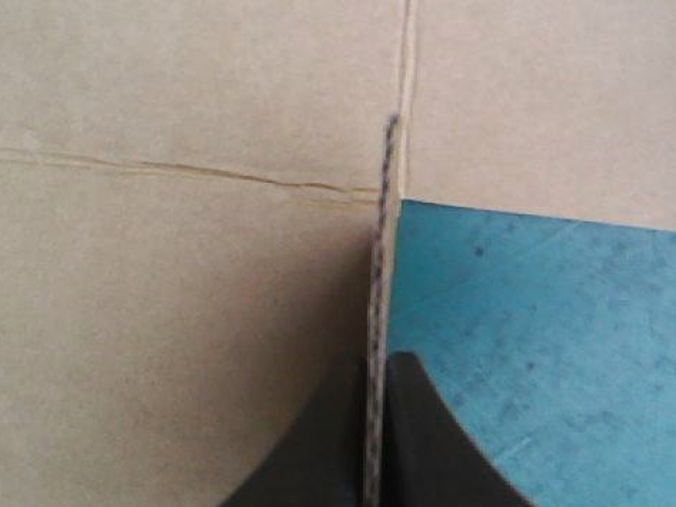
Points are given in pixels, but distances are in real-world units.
est. distance pixel (292, 296) to pixel (156, 196) - 42 mm
est. distance pixel (633, 504) to pixel (616, 332) - 45 mm
est. distance pixel (478, 479) to pixel (448, 322) - 96 mm
pixel (478, 479) distance to camera - 82 mm
pixel (633, 504) camera distance - 182 mm
pixel (292, 296) depth from viewpoint - 178 mm
pixel (448, 322) camera depth - 177 mm
